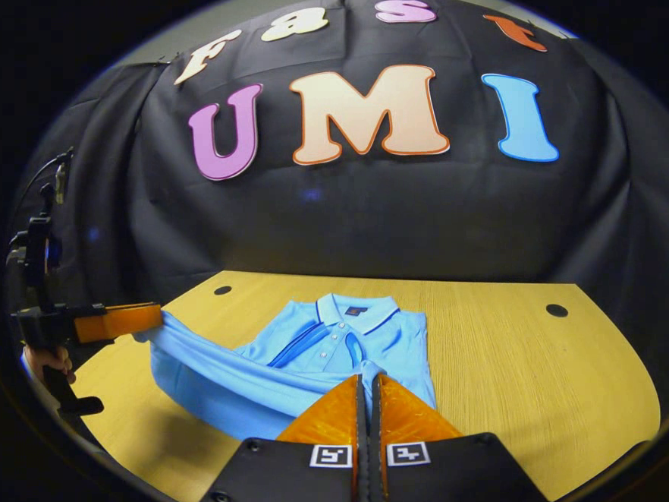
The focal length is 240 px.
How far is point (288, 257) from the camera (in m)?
0.61
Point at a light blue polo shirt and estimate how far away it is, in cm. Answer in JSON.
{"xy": [344, 336], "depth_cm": 38.3}
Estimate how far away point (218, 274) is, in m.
0.67
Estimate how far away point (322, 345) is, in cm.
36.6
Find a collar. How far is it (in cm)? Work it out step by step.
Location: (334, 304)
Edge pixels: (317, 313), (391, 316)
Apparent size = √((391 - 317)² + (316 - 313)²) = 74 px
True size ≈ 14.1 cm
Distance from the camera = focal length · true size / apparent size = 240 · 14.1 / 74 = 45.7 cm
